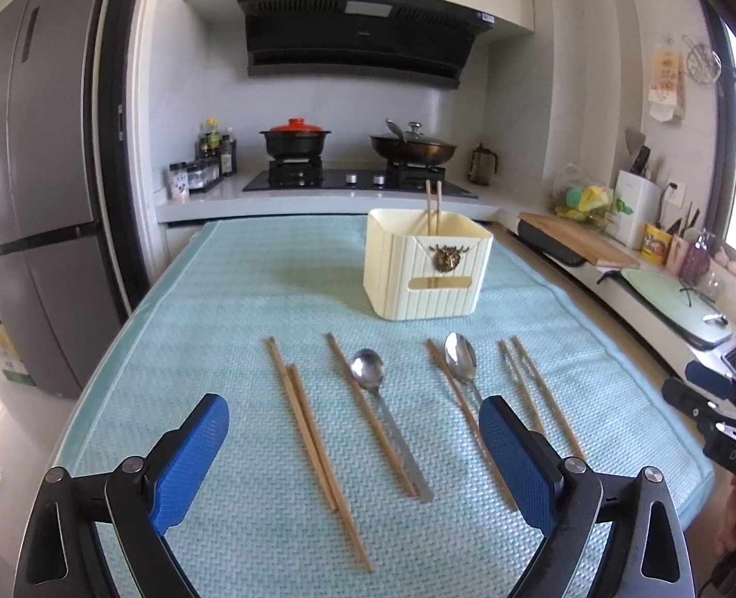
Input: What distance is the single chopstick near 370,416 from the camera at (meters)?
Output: 0.289m
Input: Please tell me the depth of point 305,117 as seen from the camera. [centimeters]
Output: 116.3cm
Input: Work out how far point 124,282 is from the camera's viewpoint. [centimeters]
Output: 73.5cm
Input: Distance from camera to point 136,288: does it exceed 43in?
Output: No
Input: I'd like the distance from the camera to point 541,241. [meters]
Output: 0.710m
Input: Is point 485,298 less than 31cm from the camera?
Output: No
